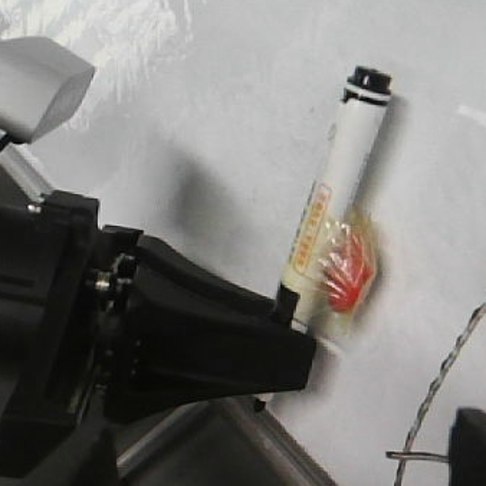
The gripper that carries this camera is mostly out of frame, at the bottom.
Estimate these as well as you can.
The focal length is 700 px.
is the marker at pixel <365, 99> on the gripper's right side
yes

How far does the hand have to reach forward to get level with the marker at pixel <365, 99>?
The approach depth from the fingertips to the marker at pixel <365, 99> is about 15.1 centimetres.

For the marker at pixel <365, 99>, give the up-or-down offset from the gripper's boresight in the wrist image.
In the wrist camera image, the vertical offset of the marker at pixel <365, 99> from the gripper's pointing line is 4.2 centimetres up.

